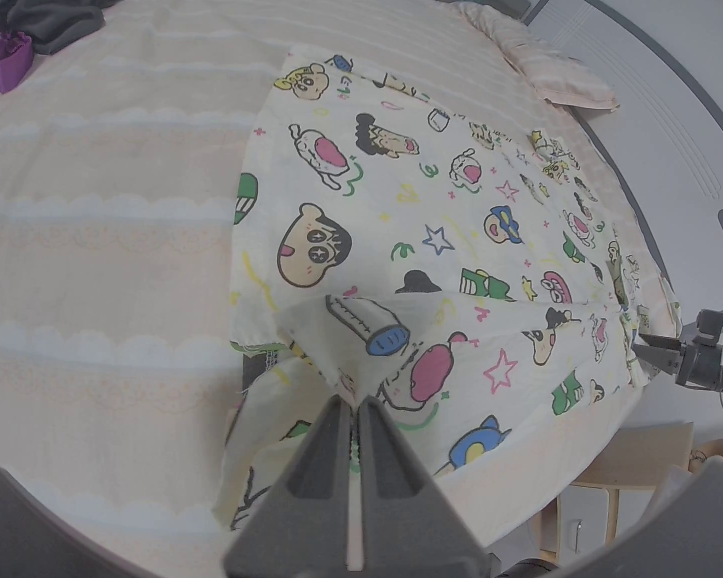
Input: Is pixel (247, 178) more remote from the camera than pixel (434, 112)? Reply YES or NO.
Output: NO
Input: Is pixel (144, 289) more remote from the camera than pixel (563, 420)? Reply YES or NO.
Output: NO
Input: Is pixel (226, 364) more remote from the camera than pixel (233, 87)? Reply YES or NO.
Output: NO
